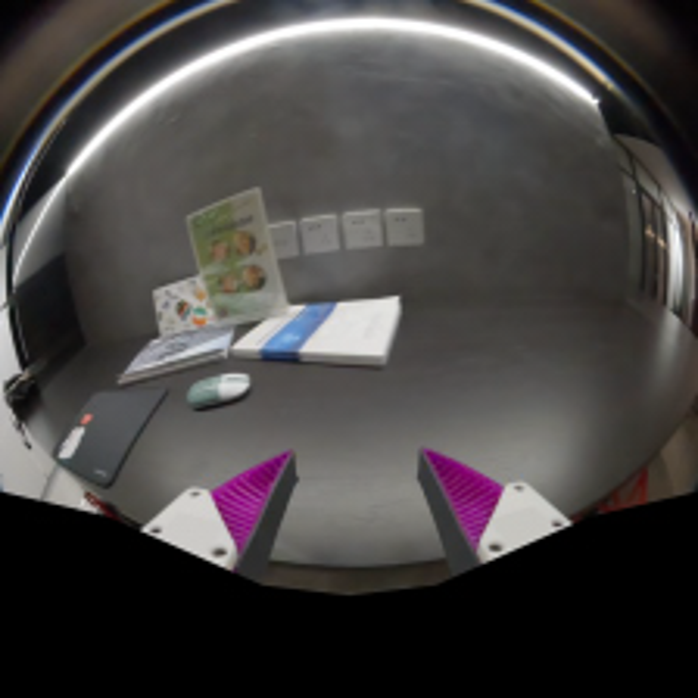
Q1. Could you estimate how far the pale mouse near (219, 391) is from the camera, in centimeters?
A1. 37.4 cm from the camera.

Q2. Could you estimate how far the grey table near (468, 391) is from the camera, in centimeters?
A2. 34.9 cm from the camera.

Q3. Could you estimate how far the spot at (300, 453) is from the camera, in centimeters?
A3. 28.6 cm from the camera.

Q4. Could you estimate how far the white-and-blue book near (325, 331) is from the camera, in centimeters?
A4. 51.3 cm from the camera.

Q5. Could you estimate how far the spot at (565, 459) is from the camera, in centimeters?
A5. 20.6 cm from the camera.

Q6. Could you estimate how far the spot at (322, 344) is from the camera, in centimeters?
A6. 47.0 cm from the camera.

